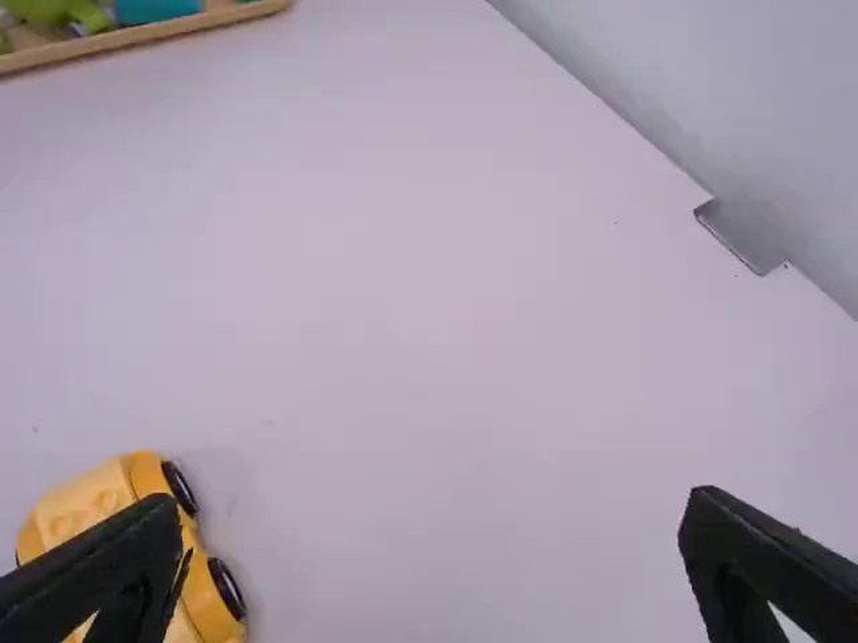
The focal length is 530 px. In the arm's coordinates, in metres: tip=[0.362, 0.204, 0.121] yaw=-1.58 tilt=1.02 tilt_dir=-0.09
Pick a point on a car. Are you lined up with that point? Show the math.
Car: at (209, 615)
Where the gripper would land if lowered straight down: (392, 599)
Error right in the image ~ -0.070 m
Error up in the image ~ -0.009 m
Image right, in the arm's axes = (cos(yaw), sin(yaw)) = (cos(-1.58), sin(-1.58)) = (-0.009, -1.000)
Image up, in the arm's axes = (-sin(yaw), cos(yaw)) = (1.000, -0.009)
Move = error right * image right + error up * image up = -0.070 * (-0.009, -1.000) + (-0.009) * (1.000, -0.009) = (-0.008, 0.070) m
Goal = tip + move = (0.362, 0.204) + (-0.008, 0.070) = (0.354, 0.274) m
Distance to move = sqrt((-0.008)**2 + 0.070**2) = 0.070 m
Lined up (within 0.02 m)? 0.070 >= 0.02, so no
